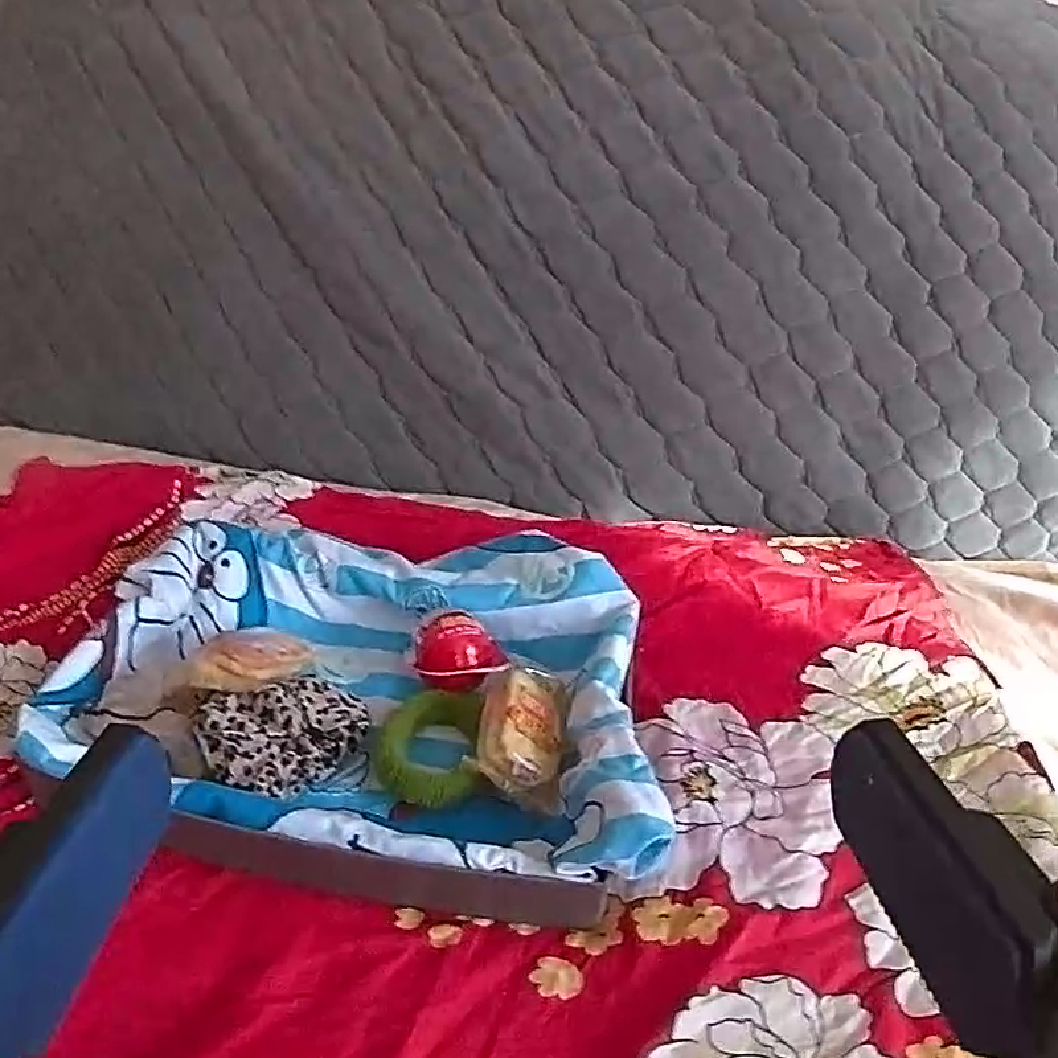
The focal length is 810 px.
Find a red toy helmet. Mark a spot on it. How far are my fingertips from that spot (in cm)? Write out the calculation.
Where the fingertips would meet: at (512, 718), depth ≈ 12.9 cm
Red toy helmet: at (459, 646), depth ≈ 45.3 cm
Ahead = object depth - fingertip depth = 45.3 - 12.9 = 32.4 cm
Right of the fingertips ≈ -2.7 cm
Down from the fingertips ≈ 4.9 cm
Total distance = sqrt(ahead^2 + right^2 + down^2) = sqrt(32.4^2 + (-2.7)^2 + 4.9^2) = 32.9 cm
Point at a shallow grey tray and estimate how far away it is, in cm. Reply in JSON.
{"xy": [382, 874], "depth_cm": 33.3}
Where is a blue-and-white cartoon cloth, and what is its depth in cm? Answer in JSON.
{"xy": [316, 583], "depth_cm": 53.0}
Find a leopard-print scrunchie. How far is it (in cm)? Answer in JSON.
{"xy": [283, 729], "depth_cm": 37.9}
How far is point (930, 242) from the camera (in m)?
0.650
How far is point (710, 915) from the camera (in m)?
0.322
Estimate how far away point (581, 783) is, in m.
0.360
